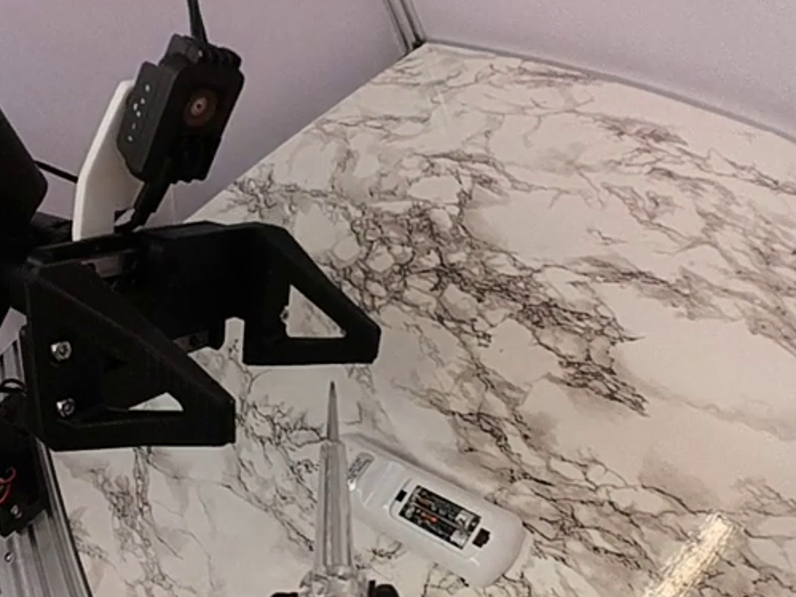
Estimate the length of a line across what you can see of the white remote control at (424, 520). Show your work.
Real size ~ 4.3 cm
Opposite edges: (411, 547), (444, 481)
Apparent size = sqrt((444 - 411)**2 + (547 - 481)**2) = 74 px
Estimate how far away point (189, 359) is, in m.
0.159
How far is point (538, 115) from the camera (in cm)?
50.8
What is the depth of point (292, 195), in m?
0.596
